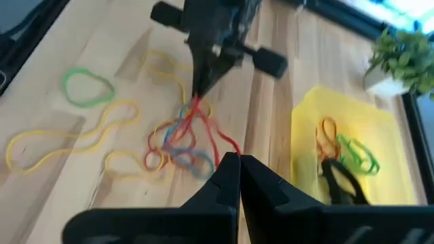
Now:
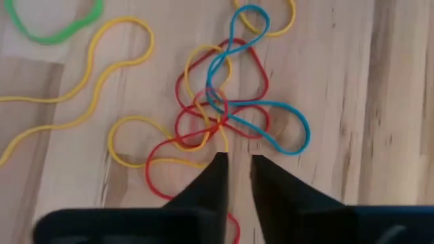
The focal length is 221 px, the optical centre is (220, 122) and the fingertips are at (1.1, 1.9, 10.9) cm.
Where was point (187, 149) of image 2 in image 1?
[149, 172]
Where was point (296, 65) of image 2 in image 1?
[210, 135]
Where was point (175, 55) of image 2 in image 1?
[149, 123]
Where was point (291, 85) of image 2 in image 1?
[207, 144]
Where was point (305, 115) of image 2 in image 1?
[212, 160]
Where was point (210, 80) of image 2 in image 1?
[167, 137]
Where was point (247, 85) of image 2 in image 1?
[185, 142]
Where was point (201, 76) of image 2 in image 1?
[162, 134]
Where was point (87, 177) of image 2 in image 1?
[87, 183]
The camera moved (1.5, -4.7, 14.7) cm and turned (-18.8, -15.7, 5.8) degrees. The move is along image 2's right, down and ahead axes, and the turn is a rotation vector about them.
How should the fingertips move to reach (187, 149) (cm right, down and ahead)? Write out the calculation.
In image 1: (149, 172)
Lens distortion: small
Without the rotation = (149, 172) rotated by (18.8, 15.7, -5.8) degrees = (214, 101)
Shift in y = 101 - 149 = -48 px
Pixels from centre = 101 - 122 = -21 px
Depth = (focal length * move down - pixels from centre * move ahead) / shift = (221 * (-4.7) - (-21) * 14.7) / (-48) = (-1038.7 - (-308.7)) / (-48) = -730 / (-48) = 15.2 cm
Right of the camera = (x - centre x) * depth / focal length = (187 - 220) * 15.2 / 221 = -2.3 cm
Down from the camera = (y - centre y) * depth / focal length = (149 - 122) * 15.2 / 221 = 1.9 cm
Offset = (right, down, depth) - fingertips = (-2.3, 1.9, 15.2) - (1.1, 1.9, 10.9) = (-3.4, 0.0, 4.3) cm
Between the fingers? no
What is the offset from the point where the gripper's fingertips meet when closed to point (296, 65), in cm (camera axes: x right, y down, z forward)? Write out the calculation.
In image 1: (210, 135)
Lens distortion: small
Without the rotation = (210, 135) rotated by (18.8, 15.7, -5.8) degrees = (270, 58)
Shift in x = 270 - 296 = -26 px
Pixels from centre = 270 - 220 = 50 px
Depth = (focal length * move right - pixels from centre * move ahead) / shift = (221 * 1.5 - 50 * 14.7) / (-26) = (331.5 - 735) / (-26) = -403.5 / (-26) = 15.5 cm
Right of the camera = (x - centre x) * depth / focal length = (296 - 220) * 15.5 / 221 = 5.3 cm
Down from the camera = (y - centre y) * depth / focal length = (65 - 122) * 15.5 / 221 = -4.0 cm
Offset = (right, down, depth) - fingertips = (5.3, -4.0, 15.5) - (1.1, 1.9, 10.9) = (4.2, -5.9, 4.6) cm
Between the fingers? no
